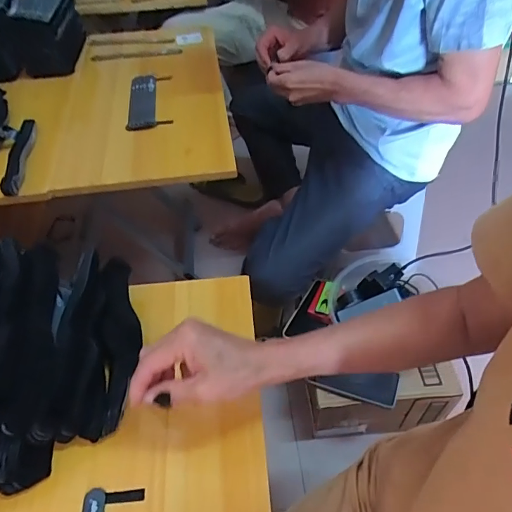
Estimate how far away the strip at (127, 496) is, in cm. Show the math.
Opposite edges: (105, 499), (145, 494)
Physical span: about 3.6 cm
Span in the image = sqrt((145 - 105)^2 + (499 - 494)^2) = 40 px
Focal length: about 420 px
Depth = focal length * physical span / span in the image = 420 * 3.6 / 40 = 37.8 cm
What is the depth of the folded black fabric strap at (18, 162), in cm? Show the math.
Opposite edges: (11, 127), (11, 196)
Physical span: about 11.5 cm
Span in the image = 196 - 127 = 69 px
Depth = focal length * physical span / span in the image = 420 * 11.5 / 69 = 70.0 cm
